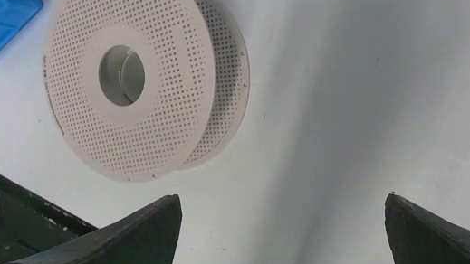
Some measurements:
In the approach direction, what's the distance between the fingertips and the blue bin at (15, 1)? No need to be exact.
Answer: Still 300mm.
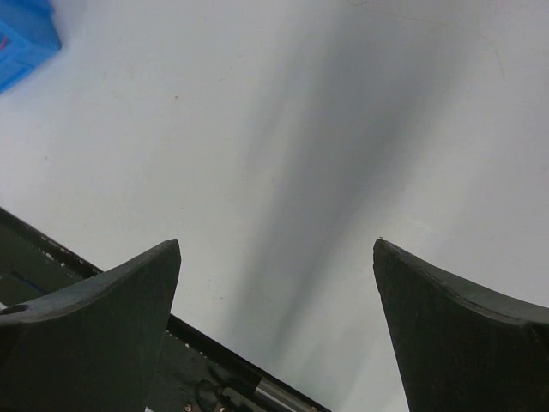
In the approach direction, what's the distance between the fingertips and the blue bin at (29, 39)? No need to be exact.
Answer: Still 295mm.
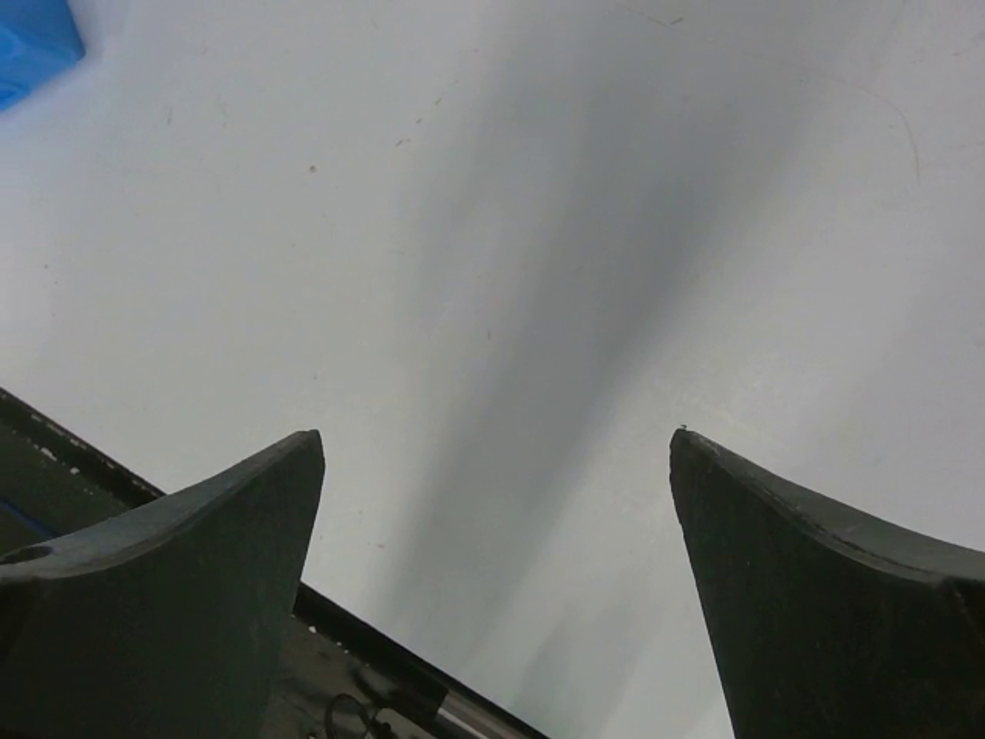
In the approach direction, what's the distance between the fingertips and the blue bin at (39, 34)? No need to be exact.
Answer: Still 290mm.
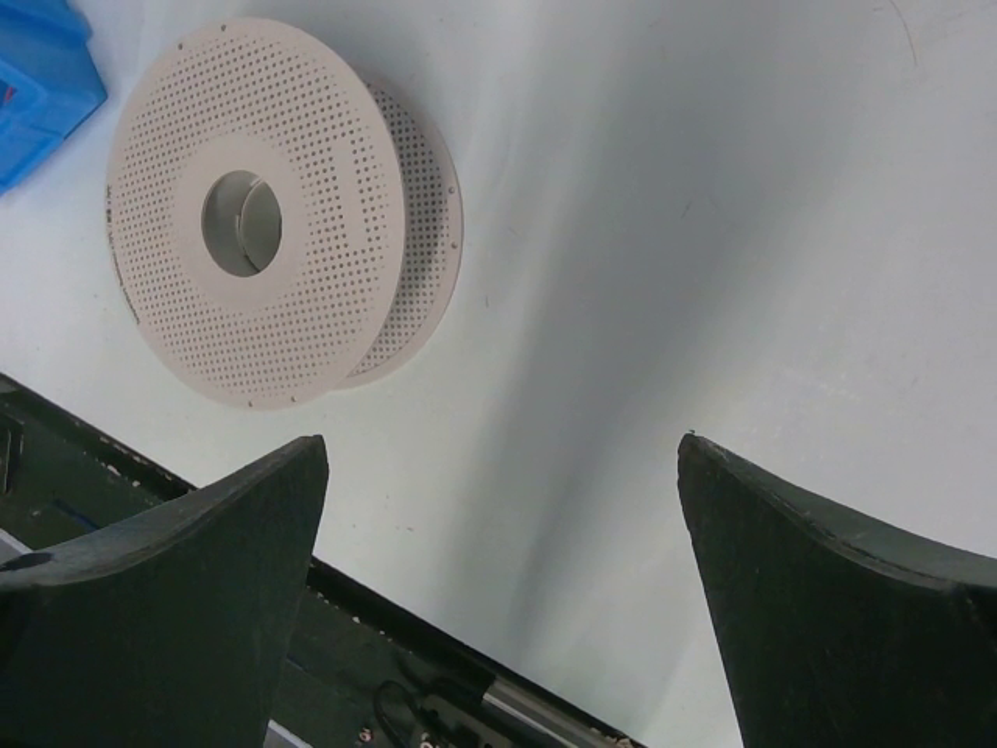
In the approach direction, what's the distance between the fingertips and the blue bin at (53, 89)? No need to be exact.
Answer: Still 298mm.
